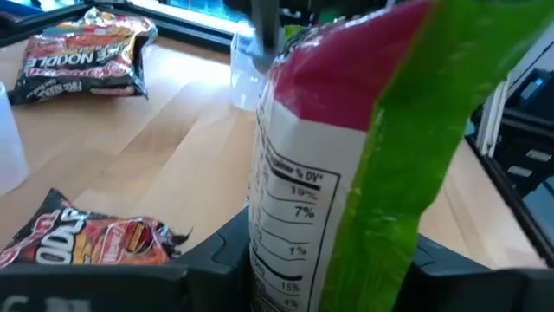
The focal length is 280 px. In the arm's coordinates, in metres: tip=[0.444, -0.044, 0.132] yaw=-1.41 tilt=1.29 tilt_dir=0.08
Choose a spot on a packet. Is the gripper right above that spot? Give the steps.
Packet: at (70, 235)
Where the gripper would land: below the picture
Error right in the picture ≈ -0.119 m
Error up in the picture ≈ 0.033 m
Picture right, in the arm's axes = (cos(yaw), sin(yaw)) = (cos(-1.41), sin(-1.41)) = (0.160, -0.987)
Picture up, in the arm's axes = (-sin(yaw), cos(yaw)) = (0.987, 0.160)
Move = error right * picture right + error up * picture up = -0.119 * (0.160, -0.987) + 0.033 * (0.987, 0.160) = (0.014, 0.123) m
New position = tip + move = (0.444, -0.044) + (0.014, 0.123) = (0.458, 0.079) m
Distance to move = sqrt(0.014^2 + 0.123^2) = 0.124 m
Lined up (within 0.02 m)? 0.124 >= 0.02, so no
